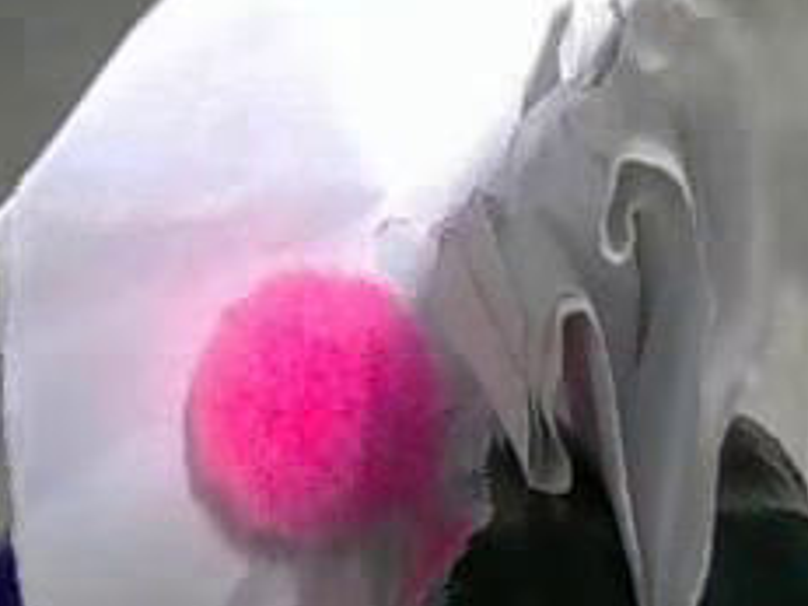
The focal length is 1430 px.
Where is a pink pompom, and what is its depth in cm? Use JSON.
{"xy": [313, 411], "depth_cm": 10.6}
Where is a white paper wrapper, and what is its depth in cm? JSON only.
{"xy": [508, 138], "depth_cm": 11.4}
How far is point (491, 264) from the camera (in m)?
0.10
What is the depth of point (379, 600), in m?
0.10
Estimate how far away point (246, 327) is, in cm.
11.0
